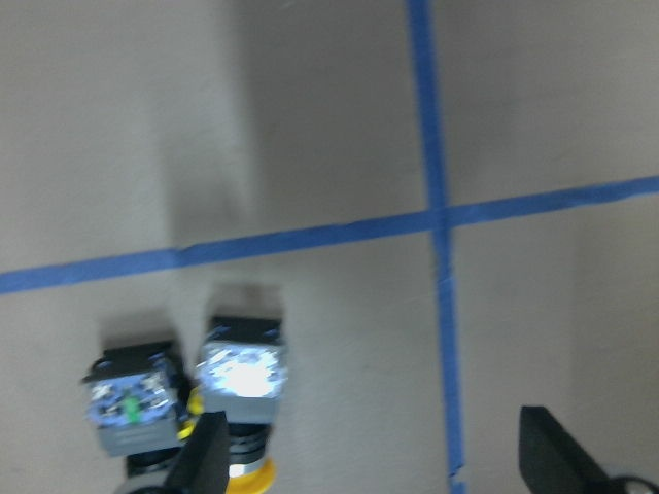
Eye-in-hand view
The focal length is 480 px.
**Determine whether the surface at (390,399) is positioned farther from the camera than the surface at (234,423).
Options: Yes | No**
Yes

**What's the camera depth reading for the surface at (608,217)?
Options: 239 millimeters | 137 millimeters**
239 millimeters

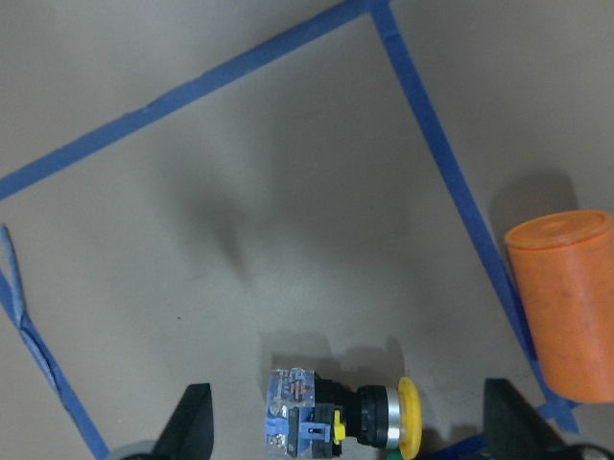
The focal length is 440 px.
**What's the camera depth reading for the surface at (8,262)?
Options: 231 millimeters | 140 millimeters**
231 millimeters

